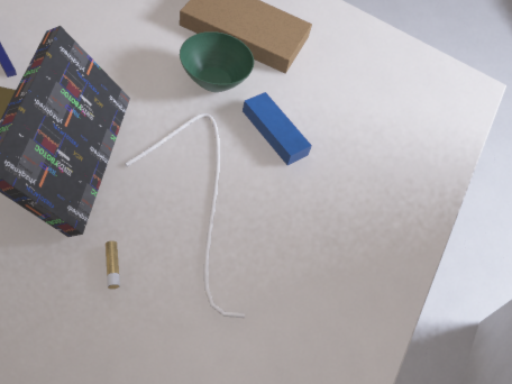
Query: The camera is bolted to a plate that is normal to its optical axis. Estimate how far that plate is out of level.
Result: roughly 34°
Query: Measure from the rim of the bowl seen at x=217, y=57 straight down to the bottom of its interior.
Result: roughly 35 millimeters
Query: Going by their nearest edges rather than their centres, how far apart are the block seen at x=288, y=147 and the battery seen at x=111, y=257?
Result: roughly 200 millimeters
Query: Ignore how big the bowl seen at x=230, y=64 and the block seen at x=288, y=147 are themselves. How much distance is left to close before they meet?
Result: roughly 18 millimeters
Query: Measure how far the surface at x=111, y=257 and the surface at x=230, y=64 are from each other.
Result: roughly 282 millimeters
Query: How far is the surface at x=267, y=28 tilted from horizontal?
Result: roughly 0°
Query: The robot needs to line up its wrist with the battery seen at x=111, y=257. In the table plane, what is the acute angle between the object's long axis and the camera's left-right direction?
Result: roughly 79°
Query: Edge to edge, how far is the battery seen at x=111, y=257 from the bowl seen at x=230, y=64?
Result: roughly 201 millimeters
